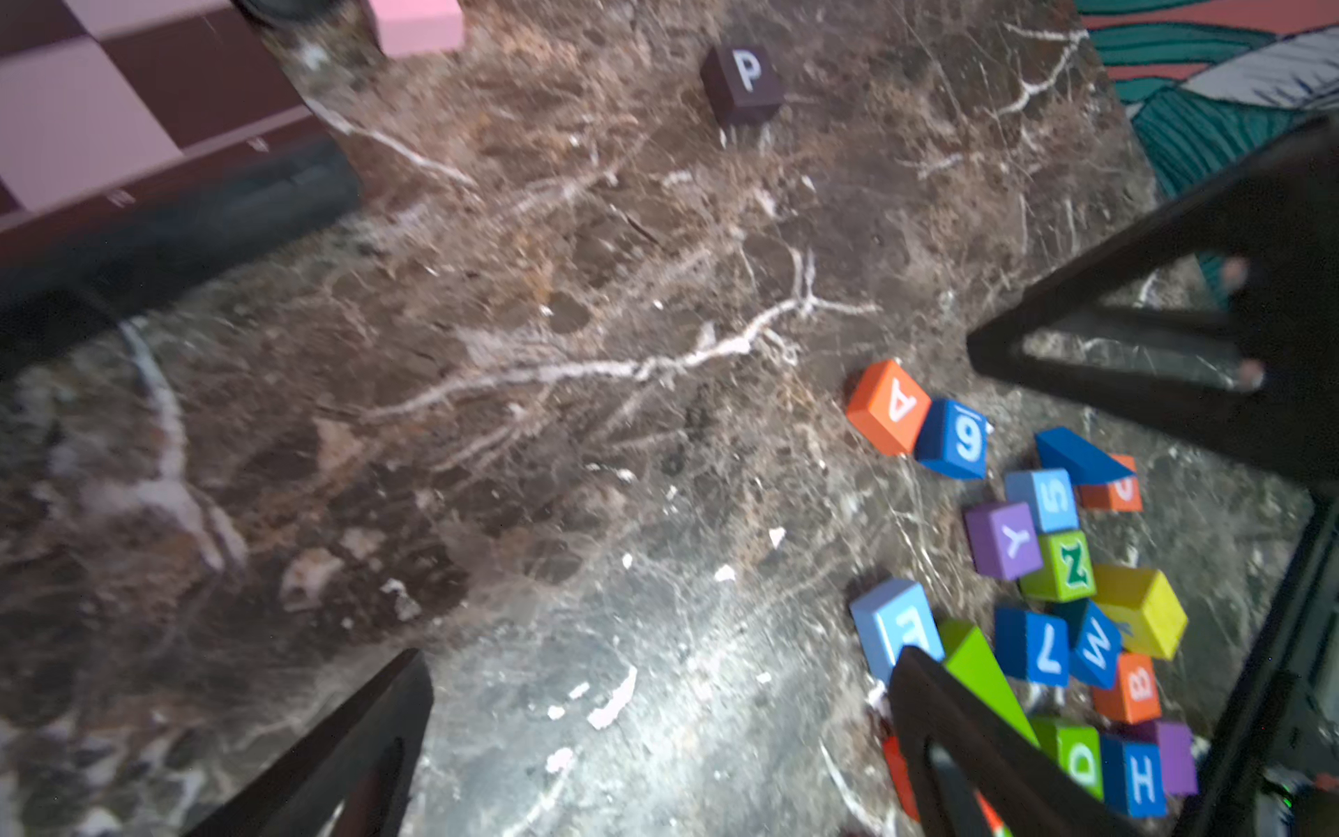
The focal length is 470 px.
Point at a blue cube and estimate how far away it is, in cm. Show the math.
Pixel: (895, 623)
Edges: (860, 641), (932, 617)
Size in pixels = sqrt((932 - 860)^2 + (641 - 617)^2) = 76 px
Real size ≈ 3.2 cm
Depth = focal length * real size / size in pixels = 470 * 3.2 / 76 = 19.8 cm
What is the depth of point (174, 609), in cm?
12.4
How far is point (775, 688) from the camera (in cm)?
18.3
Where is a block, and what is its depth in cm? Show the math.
Pixel: (890, 402)
Edges: (861, 379), (917, 437)
Size in pixels = sqrt((917 - 861)^2 + (437 - 379)^2) = 81 px
Real size ≈ 3.5 cm
Depth = focal length * real size / size in pixels = 470 * 3.5 / 81 = 20.3 cm
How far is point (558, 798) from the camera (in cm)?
14.9
